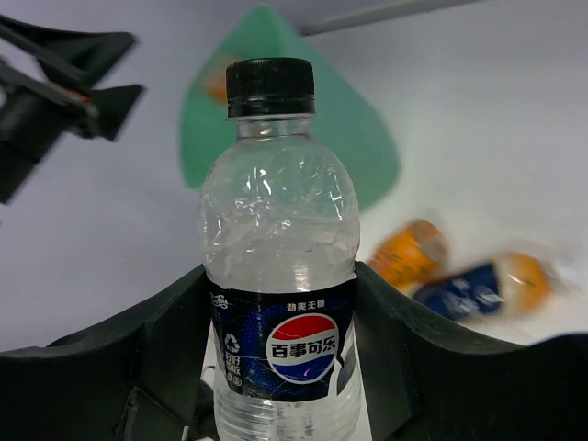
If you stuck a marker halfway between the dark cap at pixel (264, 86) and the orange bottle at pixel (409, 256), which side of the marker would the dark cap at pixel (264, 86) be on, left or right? left
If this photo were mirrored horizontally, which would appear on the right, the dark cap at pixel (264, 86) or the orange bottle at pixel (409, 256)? the dark cap
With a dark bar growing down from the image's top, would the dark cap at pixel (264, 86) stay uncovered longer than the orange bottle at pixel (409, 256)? no
